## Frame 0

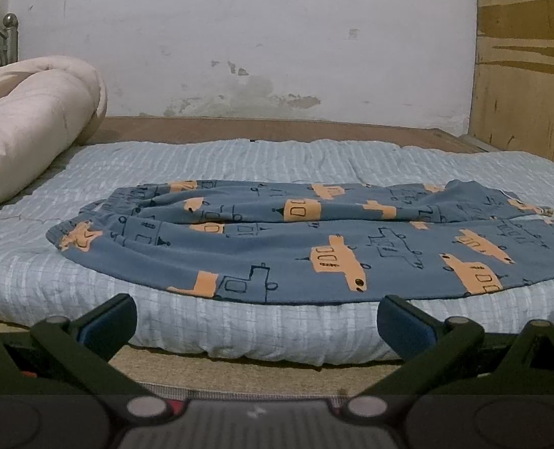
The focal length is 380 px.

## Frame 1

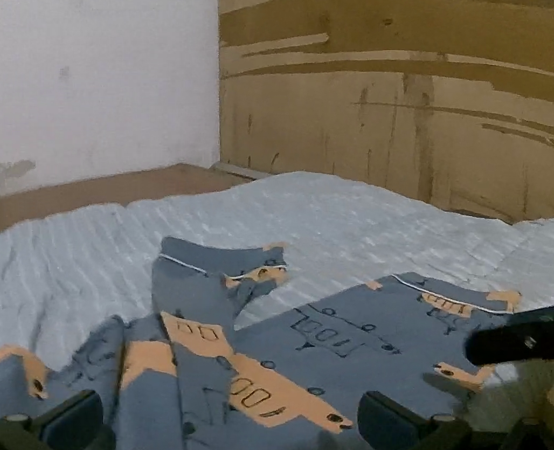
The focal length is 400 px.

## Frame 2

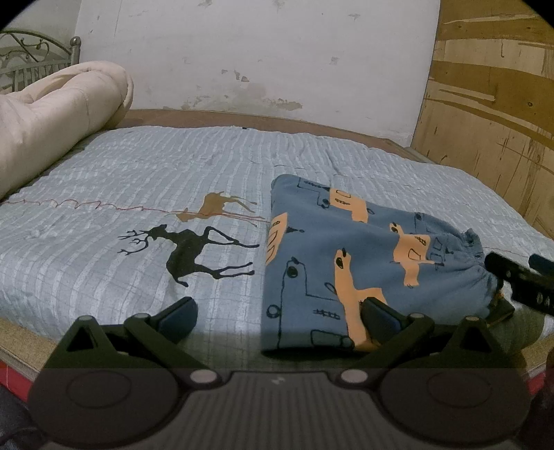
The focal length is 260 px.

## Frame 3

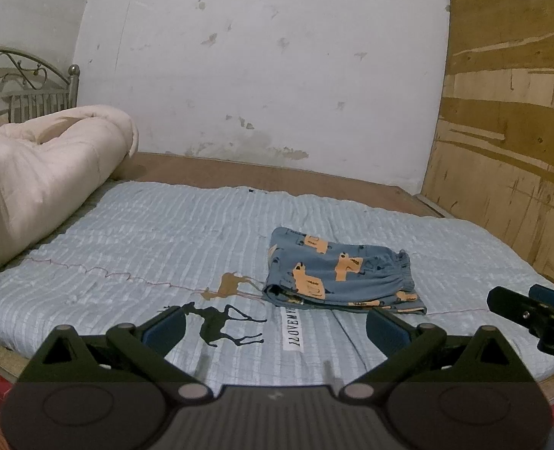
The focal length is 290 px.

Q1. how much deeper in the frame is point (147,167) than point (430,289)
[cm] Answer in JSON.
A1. {"value_cm": 76.0}

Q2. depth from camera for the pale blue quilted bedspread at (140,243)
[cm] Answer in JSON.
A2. {"value_cm": 45.3}

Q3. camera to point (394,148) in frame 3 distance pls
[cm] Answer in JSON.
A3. {"value_cm": 154.7}

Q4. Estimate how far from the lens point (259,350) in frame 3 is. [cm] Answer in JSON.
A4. {"value_cm": 26.5}

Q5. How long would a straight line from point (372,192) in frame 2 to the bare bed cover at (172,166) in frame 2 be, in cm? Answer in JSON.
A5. {"value_cm": 32.5}

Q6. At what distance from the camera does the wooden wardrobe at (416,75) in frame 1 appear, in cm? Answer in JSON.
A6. {"value_cm": 87.5}

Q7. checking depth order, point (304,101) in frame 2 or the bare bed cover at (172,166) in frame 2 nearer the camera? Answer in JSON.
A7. {"value": "bare bed cover at (172,166) in frame 2"}

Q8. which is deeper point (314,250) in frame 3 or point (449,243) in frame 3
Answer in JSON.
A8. {"value": "point (449,243) in frame 3"}

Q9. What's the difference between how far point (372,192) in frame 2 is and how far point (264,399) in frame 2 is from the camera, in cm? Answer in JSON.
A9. {"value_cm": 35.0}

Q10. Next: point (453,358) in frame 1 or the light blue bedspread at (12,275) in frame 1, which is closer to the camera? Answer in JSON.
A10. {"value": "point (453,358) in frame 1"}

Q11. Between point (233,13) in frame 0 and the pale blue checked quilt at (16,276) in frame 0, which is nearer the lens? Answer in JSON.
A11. {"value": "pale blue checked quilt at (16,276) in frame 0"}

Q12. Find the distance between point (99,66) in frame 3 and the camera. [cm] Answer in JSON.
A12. {"value_cm": 132.5}

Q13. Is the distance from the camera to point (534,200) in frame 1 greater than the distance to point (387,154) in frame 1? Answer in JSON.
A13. {"value": false}

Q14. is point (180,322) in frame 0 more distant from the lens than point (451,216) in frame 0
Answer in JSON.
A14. {"value": false}

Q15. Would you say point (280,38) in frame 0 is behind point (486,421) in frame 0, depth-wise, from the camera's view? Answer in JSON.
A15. {"value": true}

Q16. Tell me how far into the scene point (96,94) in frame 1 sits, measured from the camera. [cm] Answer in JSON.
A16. {"value_cm": 131.2}

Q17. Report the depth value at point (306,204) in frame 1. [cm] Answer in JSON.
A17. {"value_cm": 66.6}

